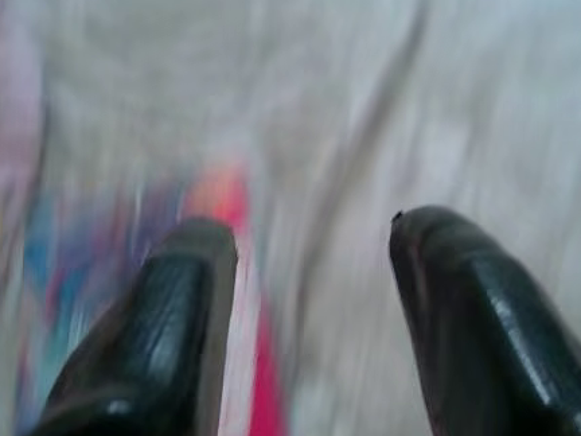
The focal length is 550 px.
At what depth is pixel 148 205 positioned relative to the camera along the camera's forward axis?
1.181 ft

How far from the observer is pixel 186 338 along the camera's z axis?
6.0cm

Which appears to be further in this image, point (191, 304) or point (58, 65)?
point (58, 65)

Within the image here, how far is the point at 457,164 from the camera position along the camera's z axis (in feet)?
1.184

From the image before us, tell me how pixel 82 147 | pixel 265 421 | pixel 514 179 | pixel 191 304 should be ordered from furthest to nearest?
pixel 82 147 > pixel 514 179 > pixel 265 421 > pixel 191 304

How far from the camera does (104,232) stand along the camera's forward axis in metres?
0.350

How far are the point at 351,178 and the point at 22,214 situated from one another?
22.3 cm

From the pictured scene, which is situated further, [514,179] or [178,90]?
[178,90]

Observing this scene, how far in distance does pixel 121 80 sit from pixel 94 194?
117 millimetres

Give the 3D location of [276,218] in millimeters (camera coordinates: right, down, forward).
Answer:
(-9, 1, 355)

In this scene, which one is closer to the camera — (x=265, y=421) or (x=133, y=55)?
(x=265, y=421)

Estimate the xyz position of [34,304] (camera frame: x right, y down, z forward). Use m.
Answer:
(-0.153, 0.052, 0.325)

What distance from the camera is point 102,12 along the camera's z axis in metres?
0.488

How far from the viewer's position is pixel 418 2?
17.70 inches

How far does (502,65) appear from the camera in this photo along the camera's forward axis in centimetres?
40.3

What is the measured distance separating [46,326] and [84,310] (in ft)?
0.074

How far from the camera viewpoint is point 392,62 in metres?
0.418

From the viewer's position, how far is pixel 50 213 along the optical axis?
14.29 inches

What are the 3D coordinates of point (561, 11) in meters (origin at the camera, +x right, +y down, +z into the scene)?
(0.212, -0.162, 0.425)

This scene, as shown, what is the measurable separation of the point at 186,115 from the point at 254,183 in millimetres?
89

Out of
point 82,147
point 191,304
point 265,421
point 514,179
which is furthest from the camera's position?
point 82,147

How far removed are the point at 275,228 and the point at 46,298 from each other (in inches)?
5.70

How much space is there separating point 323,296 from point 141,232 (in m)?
0.123
